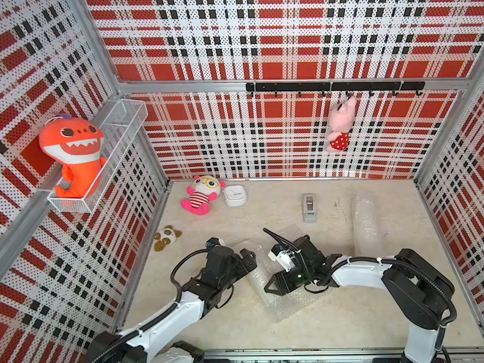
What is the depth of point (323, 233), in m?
1.055
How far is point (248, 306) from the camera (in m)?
0.883
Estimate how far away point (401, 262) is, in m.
0.546
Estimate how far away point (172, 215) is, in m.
1.124
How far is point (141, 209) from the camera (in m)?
1.101
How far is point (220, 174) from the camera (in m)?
1.278
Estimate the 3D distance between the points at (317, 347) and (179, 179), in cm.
94.0
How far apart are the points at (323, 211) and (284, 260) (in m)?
0.365
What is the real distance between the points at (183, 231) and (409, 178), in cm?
103.9
